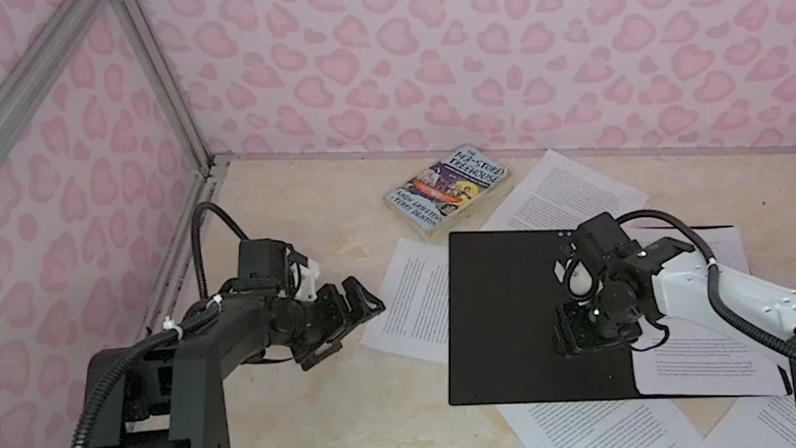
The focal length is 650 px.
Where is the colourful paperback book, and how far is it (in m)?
(451, 184), 1.155 m
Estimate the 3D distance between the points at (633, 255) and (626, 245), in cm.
5.4
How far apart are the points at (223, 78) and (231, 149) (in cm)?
17.5
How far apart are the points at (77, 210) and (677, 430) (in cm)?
89.1
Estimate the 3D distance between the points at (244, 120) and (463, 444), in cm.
71.4
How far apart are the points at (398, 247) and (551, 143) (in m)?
0.368
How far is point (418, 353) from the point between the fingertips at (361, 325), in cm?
9.5
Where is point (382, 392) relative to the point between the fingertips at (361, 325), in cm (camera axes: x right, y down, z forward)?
3.4, 9.3, -2.1
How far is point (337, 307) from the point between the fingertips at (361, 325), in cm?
11.1
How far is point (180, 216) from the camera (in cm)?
121.1
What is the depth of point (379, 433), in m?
0.898
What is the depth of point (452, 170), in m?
1.185
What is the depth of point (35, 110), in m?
0.778
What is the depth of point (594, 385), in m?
0.948
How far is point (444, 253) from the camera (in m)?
1.089
